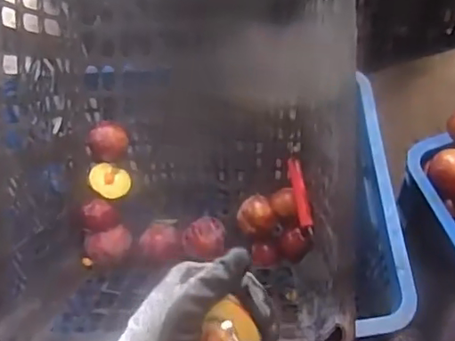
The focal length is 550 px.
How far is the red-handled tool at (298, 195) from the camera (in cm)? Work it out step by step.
Edges: (292, 158), (308, 232)
True span parallel to the image plane ~ 10.2 cm
Apparent span = sqrt((308 - 292)**2 + (232 - 158)**2) = 76 px
Distance = focal length * true span / apparent span = 550 * 10.2 / 76 = 73.8 cm
